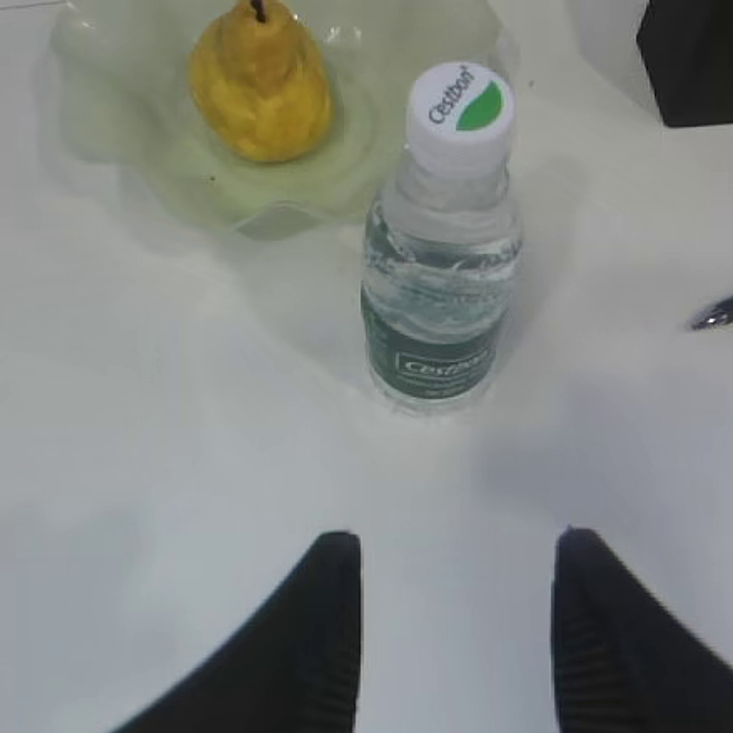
How much up or down, in end-effector terms, separates the jaws' aim from the pale green wavy plate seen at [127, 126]? (Unit: mm)
40 up

Which is nearer the gripper: the bottle, or the yellow pear?
bottle

How far does the TCP still need to travel forward to reach the level of the pale green wavy plate? (Unit: mm) Number only.
324

How far left or right of the fingertips is the pale green wavy plate? (Unit: mm)
160 to the left

